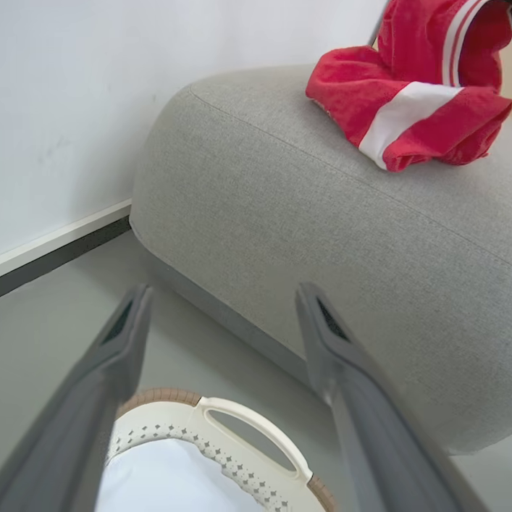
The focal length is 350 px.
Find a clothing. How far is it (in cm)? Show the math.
Pixel: (409, 98)
Opposite edges: (309, 81), (500, 81)
Apparent size = 500 - 309 = 191 px
Real size: about 18.3 cm
Depth = focal length * real size / apparent size = 350 * 18.3 / 191 = 33.5 cm
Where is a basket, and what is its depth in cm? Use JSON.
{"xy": [168, 413], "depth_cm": 32.9}
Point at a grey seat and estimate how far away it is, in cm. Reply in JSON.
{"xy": [445, 252], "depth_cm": 32.8}
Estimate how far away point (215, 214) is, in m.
0.424
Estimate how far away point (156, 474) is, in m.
0.335
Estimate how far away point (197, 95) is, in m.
0.425
